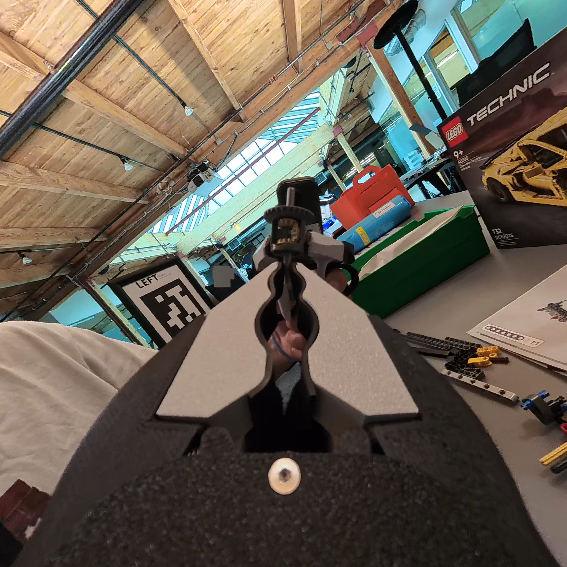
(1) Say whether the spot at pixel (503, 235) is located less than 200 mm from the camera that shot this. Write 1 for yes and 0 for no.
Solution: 0
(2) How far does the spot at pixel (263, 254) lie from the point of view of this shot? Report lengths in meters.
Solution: Approximately 0.161 m
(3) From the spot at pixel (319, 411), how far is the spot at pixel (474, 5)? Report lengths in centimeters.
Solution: Approximately 676.3 cm
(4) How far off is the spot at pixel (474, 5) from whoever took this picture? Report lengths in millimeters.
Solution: Approximately 4256 mm
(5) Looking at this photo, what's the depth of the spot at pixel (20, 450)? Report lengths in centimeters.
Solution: Approximately 23.9 cm
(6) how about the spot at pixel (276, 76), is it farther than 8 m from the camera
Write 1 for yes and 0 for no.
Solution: 0
